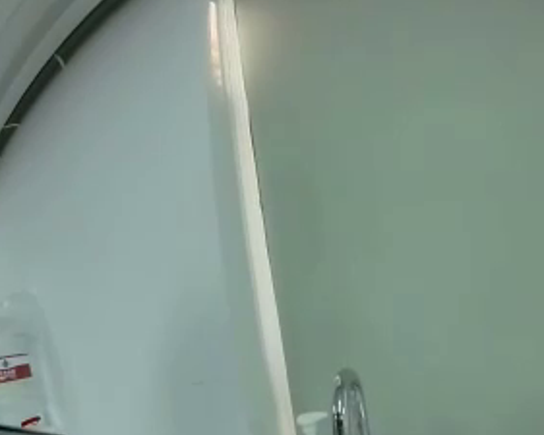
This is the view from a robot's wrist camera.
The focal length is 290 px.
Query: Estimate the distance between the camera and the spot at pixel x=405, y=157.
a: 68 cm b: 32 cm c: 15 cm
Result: a
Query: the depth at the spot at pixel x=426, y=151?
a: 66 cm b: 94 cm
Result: a
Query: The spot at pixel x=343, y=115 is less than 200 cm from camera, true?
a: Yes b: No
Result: a
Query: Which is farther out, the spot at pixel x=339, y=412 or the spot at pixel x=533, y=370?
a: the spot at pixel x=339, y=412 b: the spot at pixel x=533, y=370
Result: b
